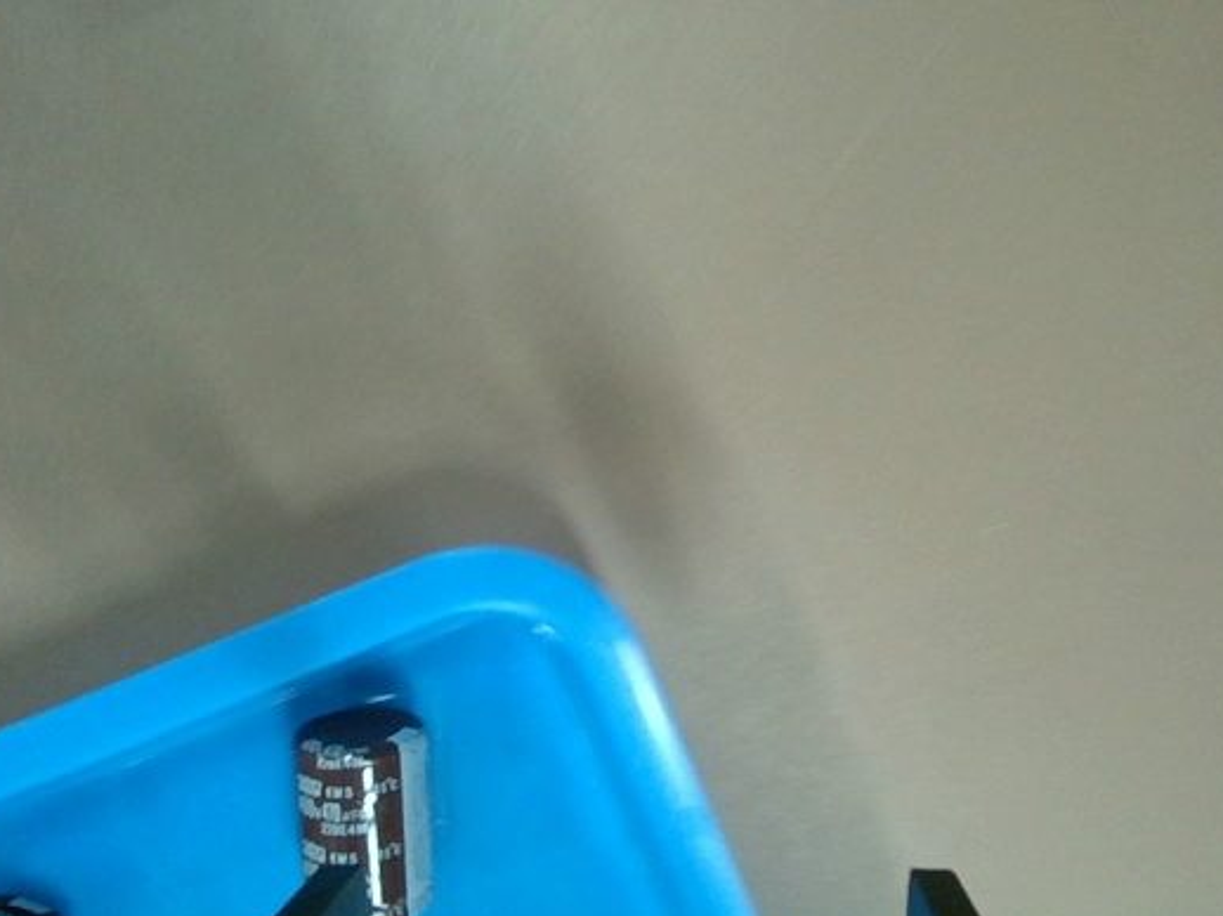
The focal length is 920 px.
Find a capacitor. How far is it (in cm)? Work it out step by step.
Position in the image: (364, 756)
Edge pixels: (300, 819), (427, 816)
Span in the image = sqrt((427 - 300)**2 + (819 - 816)**2) = 127 px
True span ~ 2.8 cm
Depth = focal length * true span / span in the image = 920 * 2.8 / 127 = 20.3 cm
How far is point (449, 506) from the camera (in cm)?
22.2
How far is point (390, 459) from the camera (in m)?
0.217
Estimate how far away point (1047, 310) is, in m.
0.236
